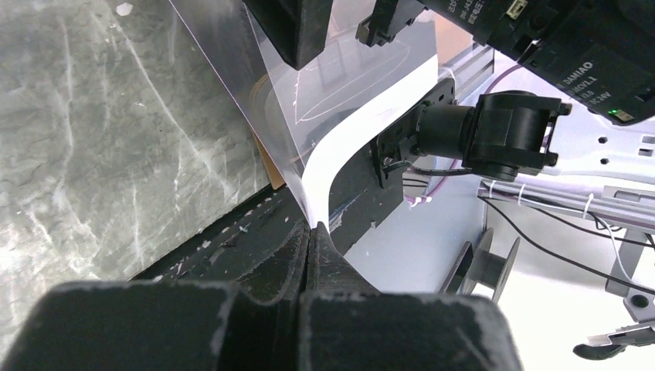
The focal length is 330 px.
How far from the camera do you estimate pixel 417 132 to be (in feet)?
1.29

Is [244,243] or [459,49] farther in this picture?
[459,49]

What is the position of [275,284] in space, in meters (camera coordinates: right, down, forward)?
(-0.012, 0.023, 0.078)

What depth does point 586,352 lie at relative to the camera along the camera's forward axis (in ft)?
2.29

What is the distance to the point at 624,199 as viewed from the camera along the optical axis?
0.57 meters

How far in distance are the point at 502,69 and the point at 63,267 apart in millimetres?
675

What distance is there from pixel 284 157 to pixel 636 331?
73.5cm

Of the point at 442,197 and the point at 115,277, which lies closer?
the point at 115,277

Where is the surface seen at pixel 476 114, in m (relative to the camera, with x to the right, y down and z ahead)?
(0.161, -0.079, 0.358)

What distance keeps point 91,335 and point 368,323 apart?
0.03m

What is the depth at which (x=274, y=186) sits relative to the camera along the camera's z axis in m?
0.27

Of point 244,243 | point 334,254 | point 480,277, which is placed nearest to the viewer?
point 334,254

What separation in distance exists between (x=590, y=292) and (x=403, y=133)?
0.83 m

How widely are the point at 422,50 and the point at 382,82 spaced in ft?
0.23

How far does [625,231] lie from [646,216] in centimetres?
4.0

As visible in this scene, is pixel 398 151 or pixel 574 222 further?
pixel 574 222

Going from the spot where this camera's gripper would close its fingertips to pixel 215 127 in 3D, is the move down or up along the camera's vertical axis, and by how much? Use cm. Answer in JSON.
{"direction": "up", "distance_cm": 5.7}

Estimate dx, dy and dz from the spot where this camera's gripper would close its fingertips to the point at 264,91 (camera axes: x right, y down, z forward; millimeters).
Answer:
(-33, -78, 60)

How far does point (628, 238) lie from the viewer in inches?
22.58

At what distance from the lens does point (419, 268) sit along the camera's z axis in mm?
537

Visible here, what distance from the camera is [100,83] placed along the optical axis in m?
0.17

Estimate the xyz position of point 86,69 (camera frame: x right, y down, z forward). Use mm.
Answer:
(-117, -57, 160)

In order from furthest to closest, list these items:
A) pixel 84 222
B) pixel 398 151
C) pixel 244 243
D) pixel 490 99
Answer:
pixel 398 151, pixel 490 99, pixel 244 243, pixel 84 222

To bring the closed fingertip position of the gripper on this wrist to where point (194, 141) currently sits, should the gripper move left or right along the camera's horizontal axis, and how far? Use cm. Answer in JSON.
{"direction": "left", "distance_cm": 7.7}

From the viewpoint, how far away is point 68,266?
0.564 feet

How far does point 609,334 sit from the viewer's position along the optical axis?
0.65m

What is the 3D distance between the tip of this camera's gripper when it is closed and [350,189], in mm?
195
